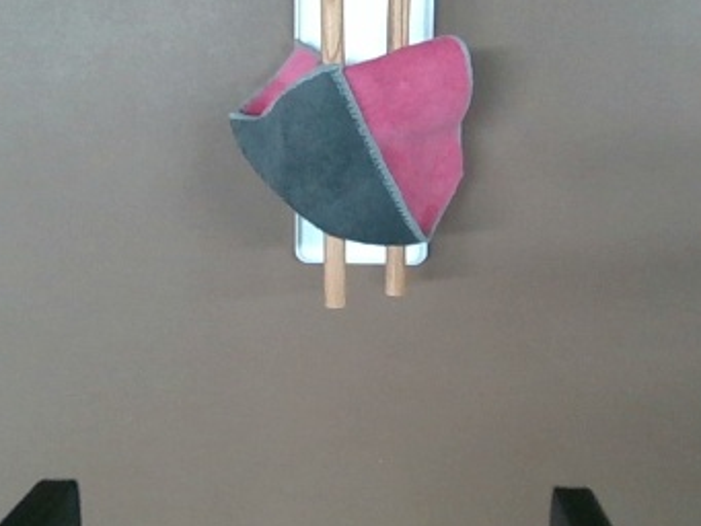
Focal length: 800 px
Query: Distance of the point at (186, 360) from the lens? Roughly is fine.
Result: 68 centimeters
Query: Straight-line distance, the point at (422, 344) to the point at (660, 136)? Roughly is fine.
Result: 25 centimeters
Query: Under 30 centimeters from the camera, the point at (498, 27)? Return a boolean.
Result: false
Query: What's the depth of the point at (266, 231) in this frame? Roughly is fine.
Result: 65 centimeters
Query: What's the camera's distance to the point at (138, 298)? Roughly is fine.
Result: 66 centimeters
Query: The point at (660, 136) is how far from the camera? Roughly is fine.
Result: 62 centimeters
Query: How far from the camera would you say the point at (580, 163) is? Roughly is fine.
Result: 62 centimeters
